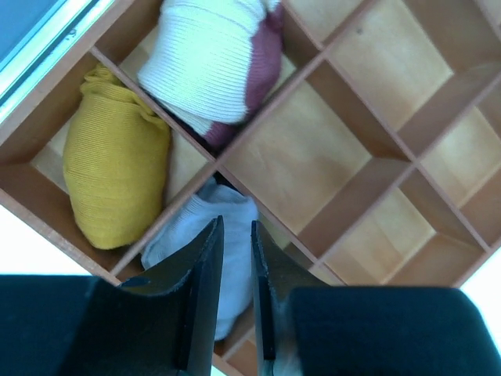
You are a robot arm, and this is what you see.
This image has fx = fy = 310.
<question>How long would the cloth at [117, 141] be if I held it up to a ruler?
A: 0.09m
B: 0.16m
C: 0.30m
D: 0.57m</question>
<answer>A</answer>
